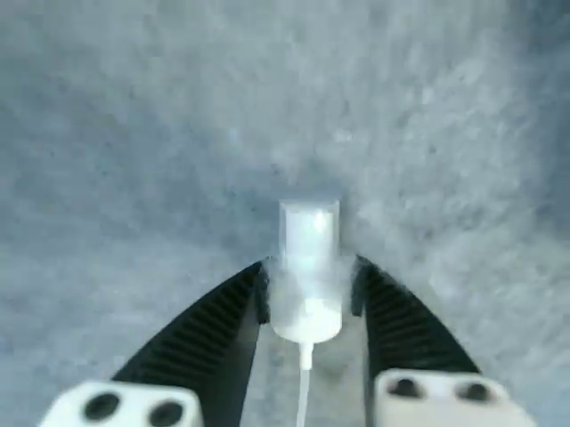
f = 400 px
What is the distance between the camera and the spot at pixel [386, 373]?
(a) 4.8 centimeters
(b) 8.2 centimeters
b

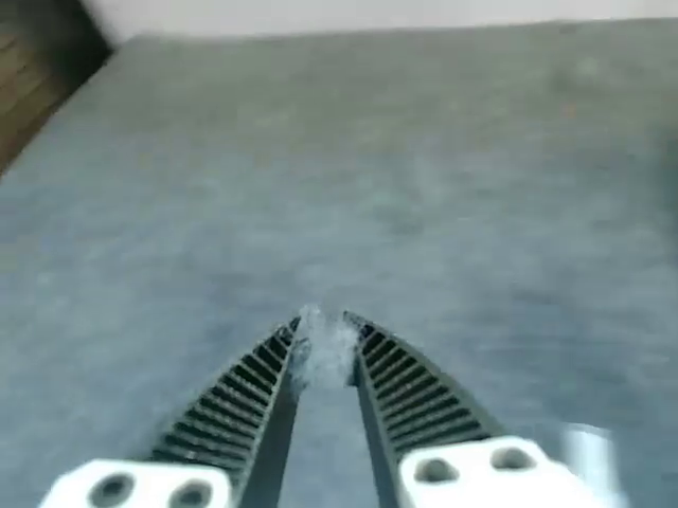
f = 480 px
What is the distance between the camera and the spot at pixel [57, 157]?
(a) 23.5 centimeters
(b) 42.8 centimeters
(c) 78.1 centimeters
b

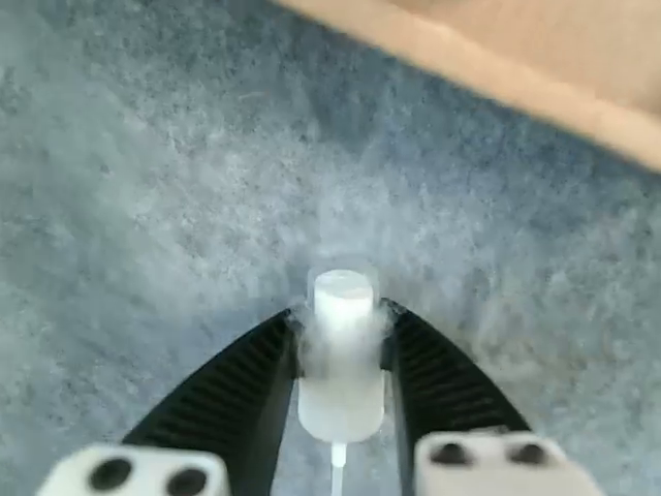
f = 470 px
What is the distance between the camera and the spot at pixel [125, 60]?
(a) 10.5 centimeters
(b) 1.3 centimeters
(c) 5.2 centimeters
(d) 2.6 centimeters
a

